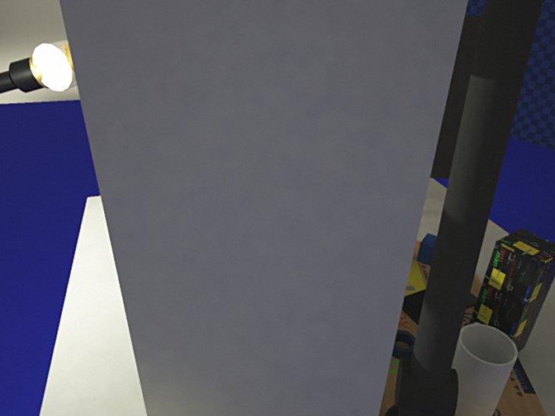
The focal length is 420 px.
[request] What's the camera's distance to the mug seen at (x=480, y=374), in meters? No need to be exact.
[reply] 0.55 metres.
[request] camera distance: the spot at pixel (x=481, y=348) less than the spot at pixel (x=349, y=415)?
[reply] No.
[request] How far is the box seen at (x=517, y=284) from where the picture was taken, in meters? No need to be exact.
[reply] 0.62 metres.
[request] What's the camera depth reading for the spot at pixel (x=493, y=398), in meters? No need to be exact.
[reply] 0.57 metres.
